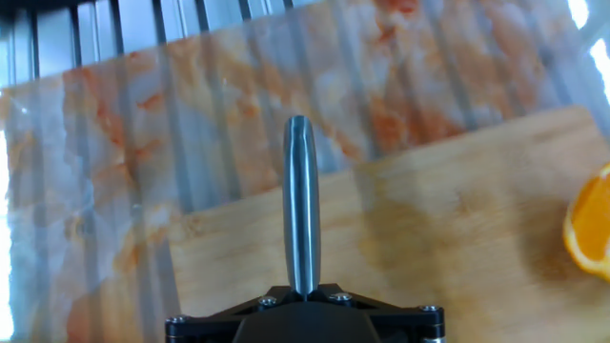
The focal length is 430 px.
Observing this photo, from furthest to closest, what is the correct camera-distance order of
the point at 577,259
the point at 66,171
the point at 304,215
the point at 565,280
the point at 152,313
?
the point at 66,171 → the point at 152,313 → the point at 565,280 → the point at 577,259 → the point at 304,215

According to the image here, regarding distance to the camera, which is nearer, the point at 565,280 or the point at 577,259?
the point at 577,259

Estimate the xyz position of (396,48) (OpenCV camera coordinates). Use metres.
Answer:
(0.076, -0.113, 0.376)

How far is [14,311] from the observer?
13.18 inches

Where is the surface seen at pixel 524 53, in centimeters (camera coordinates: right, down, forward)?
(18.3, -10.5, 36.6)

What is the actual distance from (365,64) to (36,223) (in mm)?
305

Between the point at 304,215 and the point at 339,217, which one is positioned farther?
the point at 339,217

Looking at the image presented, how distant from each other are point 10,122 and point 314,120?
0.27 metres

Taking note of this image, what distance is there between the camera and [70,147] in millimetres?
372

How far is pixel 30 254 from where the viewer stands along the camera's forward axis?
1.139 feet

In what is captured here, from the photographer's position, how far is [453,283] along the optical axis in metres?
0.30

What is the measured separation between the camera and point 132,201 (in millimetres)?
354

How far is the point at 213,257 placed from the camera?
319mm

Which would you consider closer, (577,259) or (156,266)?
(577,259)

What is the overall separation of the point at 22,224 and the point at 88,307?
0.305 feet

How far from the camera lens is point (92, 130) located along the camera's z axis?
375mm

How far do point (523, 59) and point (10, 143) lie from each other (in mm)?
448

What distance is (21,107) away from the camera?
386mm

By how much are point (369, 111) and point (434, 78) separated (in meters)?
0.06

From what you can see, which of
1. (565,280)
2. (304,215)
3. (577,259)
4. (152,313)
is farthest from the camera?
(152,313)

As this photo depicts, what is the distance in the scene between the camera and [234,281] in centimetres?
31.3

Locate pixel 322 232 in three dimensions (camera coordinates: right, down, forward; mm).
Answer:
(10, 40, 318)

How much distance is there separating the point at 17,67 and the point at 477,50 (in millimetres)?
416
